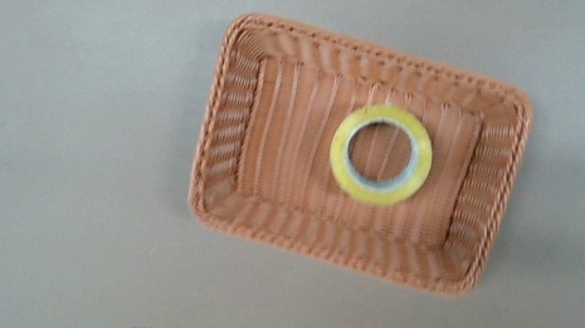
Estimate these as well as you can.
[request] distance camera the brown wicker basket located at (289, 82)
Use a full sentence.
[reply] In camera coordinates, the brown wicker basket located at (289, 82) has a depth of 58.5 cm.
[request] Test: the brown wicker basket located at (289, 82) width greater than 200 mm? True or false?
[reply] true
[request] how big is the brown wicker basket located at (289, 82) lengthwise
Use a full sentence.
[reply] Taking its longest dimension, the brown wicker basket located at (289, 82) measures about 34.4 cm.
